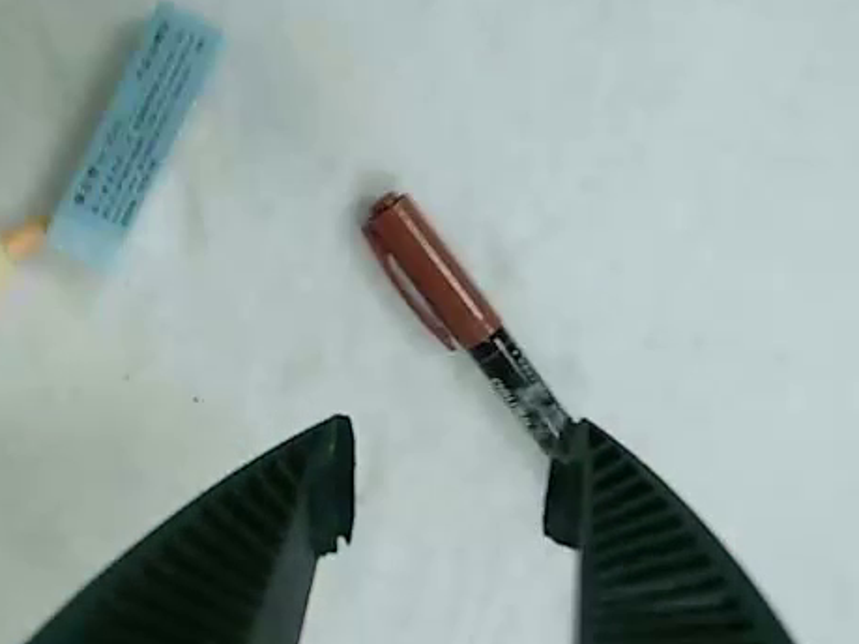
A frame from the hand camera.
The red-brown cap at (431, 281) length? 4.5 cm
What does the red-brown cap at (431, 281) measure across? 1.8 cm
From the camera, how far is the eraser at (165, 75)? 20.4 cm
